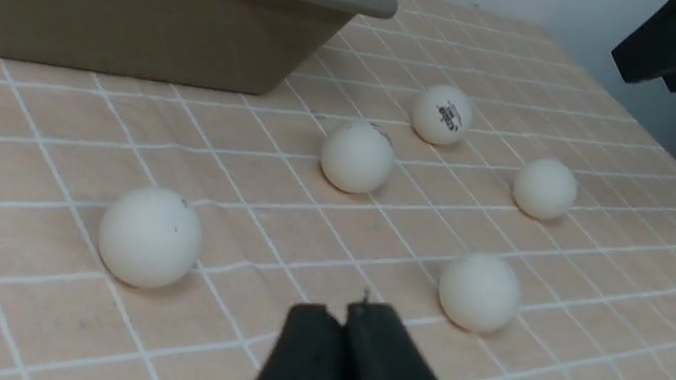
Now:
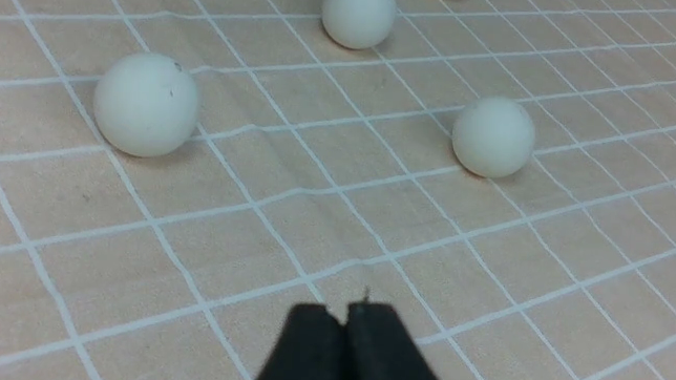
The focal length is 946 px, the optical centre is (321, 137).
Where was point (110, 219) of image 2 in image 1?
[104, 349]
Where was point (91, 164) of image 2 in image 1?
[90, 291]
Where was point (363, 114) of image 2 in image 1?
[355, 259]
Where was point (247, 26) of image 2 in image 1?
[249, 163]
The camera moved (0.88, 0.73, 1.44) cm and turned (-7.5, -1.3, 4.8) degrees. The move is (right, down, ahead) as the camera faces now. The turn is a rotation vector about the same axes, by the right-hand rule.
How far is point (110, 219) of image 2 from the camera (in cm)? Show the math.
In image 1: (104, 349)
Lens distortion: small
Without the rotation = (104, 349) rotated by (7.5, 1.3, -4.8) degrees = (144, 237)
Disparity in x = 144 - 110 = 34 px
Pixels from centre = 144 - 321 = -177 px
Depth = (focal length * move right - pixels from centre * move ahead) / disparity = (946 * 0.88 - (-177) * 1.44) / 34 = (832.48 - (-254.88)) / 34 = 1087.36 / 34 = 32.0 cm
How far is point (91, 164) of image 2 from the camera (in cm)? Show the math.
In image 1: (90, 291)
Lens distortion: small
Without the rotation = (90, 291) rotated by (7.5, 1.3, -4.8) degrees = (124, 183)
Disparity in x = 124 - 91 = 33 px
Pixels from centre = 124 - 321 = -197 px
Depth = (focal length * move right - pixels from centre * move ahead) / disparity = (946 * 0.88 - (-197) * 1.44) / 33 = (832.48 - (-283.68)) / 33 = 1116.16 / 33 = 33.8 cm
